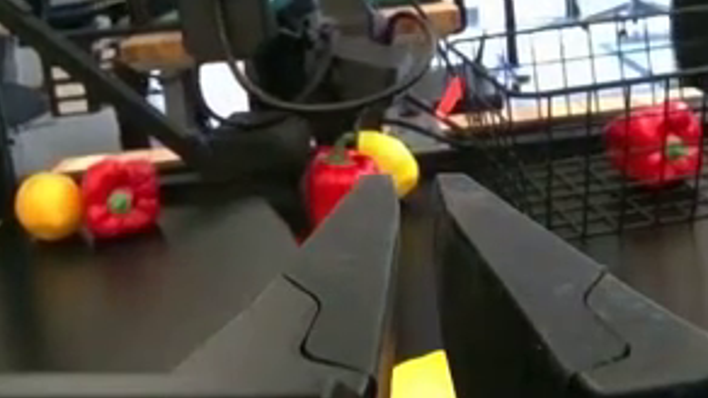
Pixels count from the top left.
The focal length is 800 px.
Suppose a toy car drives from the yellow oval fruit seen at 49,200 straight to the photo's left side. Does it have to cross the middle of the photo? no
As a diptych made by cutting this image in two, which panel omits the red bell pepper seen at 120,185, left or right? right
